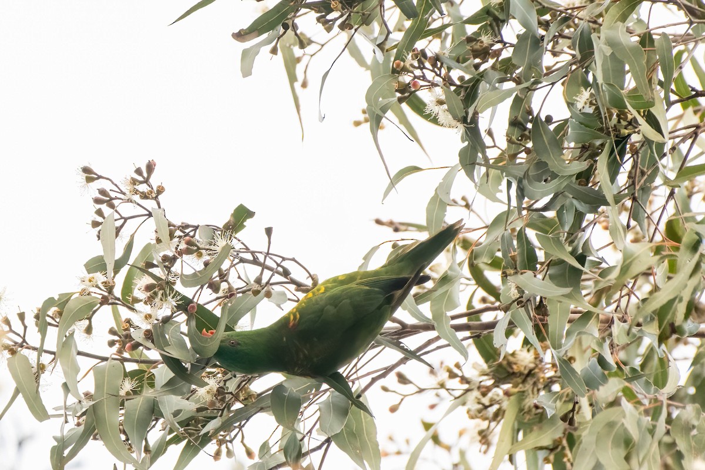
The eucalyptus leaf at pixel x=109, y=409 sits 75.7 centimetres from the camera.
The spot at pixel x=533, y=383 sits 87.9 centimetres from the camera.
The spot at pixel x=641, y=182 sits 77.1 centimetres from the camera.
The spot at pixel x=368, y=325 sits 72.8 centimetres from the camera.
